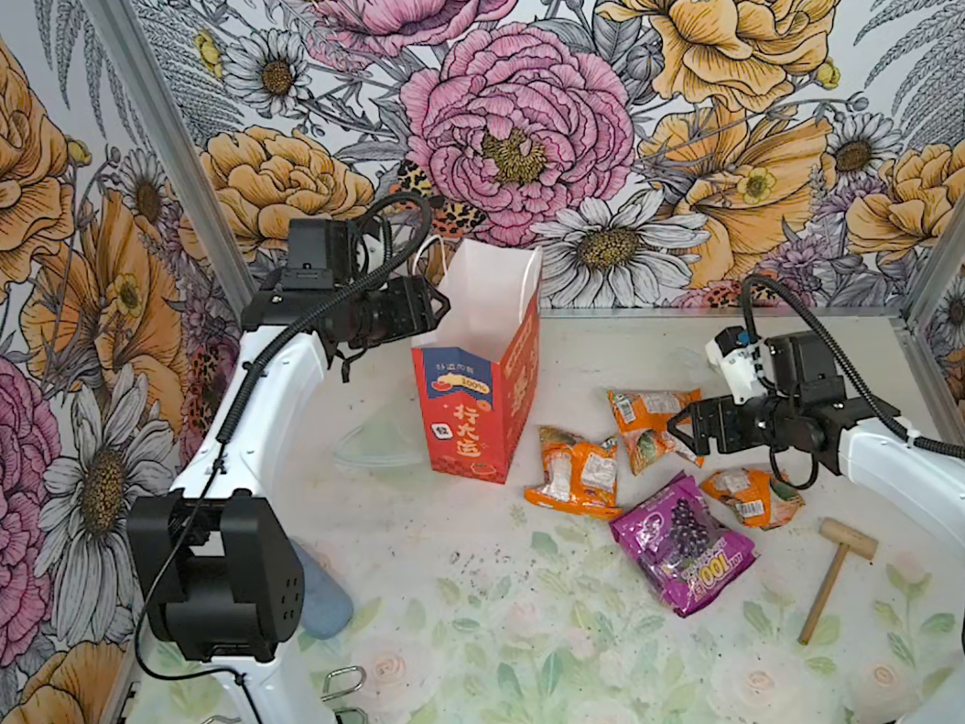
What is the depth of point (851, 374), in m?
0.631
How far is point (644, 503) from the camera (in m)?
0.922
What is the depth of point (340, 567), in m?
0.939
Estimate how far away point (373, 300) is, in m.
0.761
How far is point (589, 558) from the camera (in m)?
0.944
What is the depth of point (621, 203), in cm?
110.5
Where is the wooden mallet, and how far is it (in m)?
(849, 539), 0.942 m
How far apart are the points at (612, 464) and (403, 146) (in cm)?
55.9
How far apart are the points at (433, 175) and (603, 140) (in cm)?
26.3
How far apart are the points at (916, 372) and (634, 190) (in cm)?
57.3
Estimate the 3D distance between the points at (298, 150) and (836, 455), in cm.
85.5
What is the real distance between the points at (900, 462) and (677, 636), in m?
0.409
